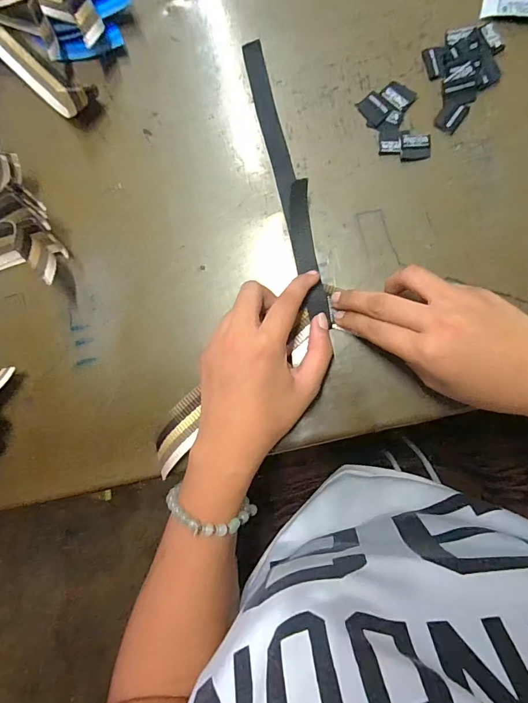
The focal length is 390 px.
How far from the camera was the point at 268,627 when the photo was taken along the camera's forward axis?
0.675ft

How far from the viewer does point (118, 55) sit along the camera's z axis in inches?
13.59

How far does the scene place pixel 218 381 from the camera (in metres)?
0.27

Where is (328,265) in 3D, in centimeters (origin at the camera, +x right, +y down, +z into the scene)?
(5.1, -6.8, 31.1)

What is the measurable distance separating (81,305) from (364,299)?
23.3 centimetres

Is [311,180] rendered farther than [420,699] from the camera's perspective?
Yes

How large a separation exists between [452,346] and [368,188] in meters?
0.15

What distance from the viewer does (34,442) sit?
0.33m

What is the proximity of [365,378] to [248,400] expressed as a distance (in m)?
0.10

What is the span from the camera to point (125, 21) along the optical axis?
0.35 metres

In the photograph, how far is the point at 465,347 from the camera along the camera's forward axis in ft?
0.77

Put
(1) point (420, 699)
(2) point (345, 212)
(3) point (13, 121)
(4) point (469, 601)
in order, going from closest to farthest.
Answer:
(1) point (420, 699) → (4) point (469, 601) → (2) point (345, 212) → (3) point (13, 121)

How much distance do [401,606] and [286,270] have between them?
0.23 m

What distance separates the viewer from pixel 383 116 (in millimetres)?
312

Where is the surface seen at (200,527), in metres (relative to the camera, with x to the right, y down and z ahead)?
(-0.043, 0.117, 0.263)

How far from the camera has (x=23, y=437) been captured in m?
0.33

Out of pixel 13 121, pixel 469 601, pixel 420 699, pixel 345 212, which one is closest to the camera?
pixel 420 699

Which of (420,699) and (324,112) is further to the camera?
(324,112)

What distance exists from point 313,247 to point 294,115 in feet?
0.37

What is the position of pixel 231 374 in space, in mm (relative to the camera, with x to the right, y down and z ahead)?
(-22, 16, 263)

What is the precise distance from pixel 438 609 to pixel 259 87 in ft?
1.27

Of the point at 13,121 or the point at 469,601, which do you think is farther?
the point at 13,121

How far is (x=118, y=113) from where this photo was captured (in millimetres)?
341
